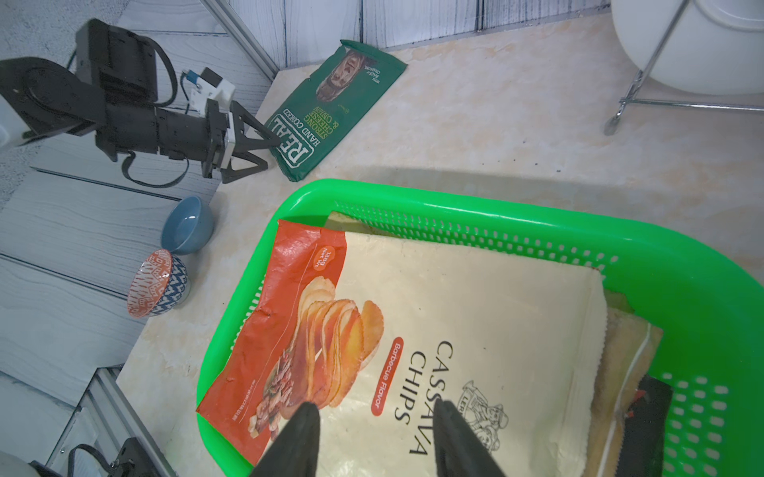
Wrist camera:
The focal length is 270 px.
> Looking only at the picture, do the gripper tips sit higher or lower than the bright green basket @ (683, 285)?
lower
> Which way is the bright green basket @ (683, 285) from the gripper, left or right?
right
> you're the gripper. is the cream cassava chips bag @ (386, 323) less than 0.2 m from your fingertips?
yes
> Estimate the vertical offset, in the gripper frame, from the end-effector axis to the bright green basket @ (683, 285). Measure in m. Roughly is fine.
up 0.01
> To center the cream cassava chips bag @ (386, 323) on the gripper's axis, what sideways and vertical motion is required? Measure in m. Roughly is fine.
right 0.01 and down 0.05
